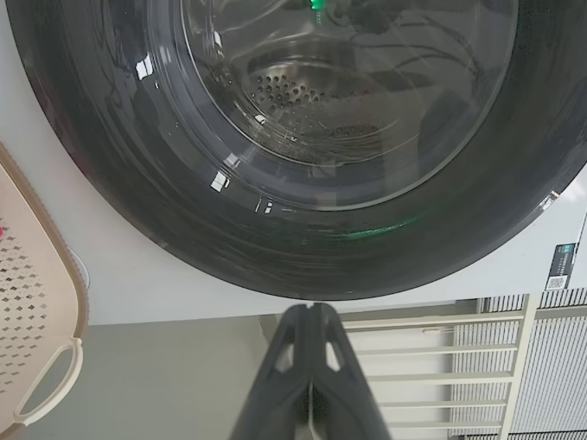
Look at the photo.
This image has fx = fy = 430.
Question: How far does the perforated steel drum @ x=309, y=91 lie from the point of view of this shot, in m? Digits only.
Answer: 0.415

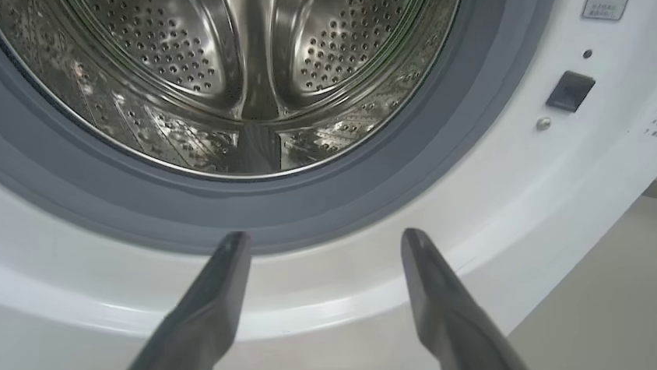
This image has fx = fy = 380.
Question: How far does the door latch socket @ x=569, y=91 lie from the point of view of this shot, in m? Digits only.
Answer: 0.212

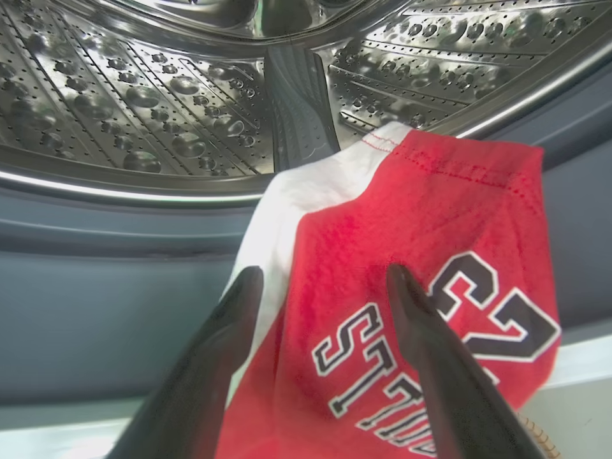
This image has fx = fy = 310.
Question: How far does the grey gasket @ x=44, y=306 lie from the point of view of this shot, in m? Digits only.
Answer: 0.121

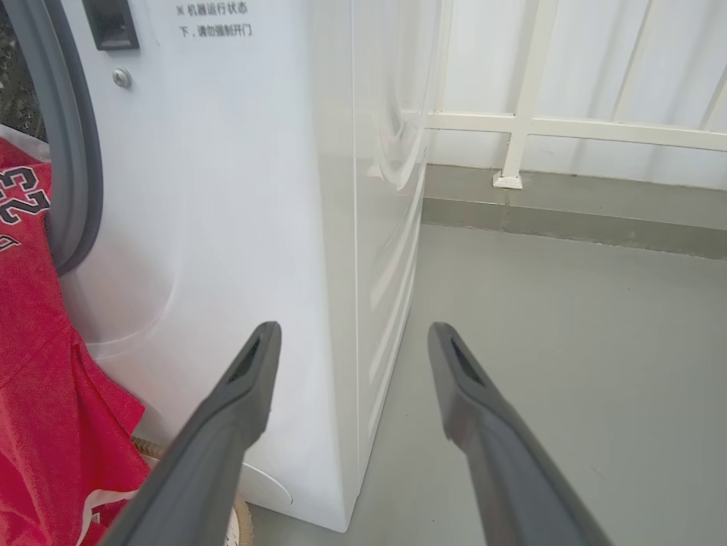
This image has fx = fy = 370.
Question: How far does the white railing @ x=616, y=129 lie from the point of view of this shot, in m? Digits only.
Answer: 0.805

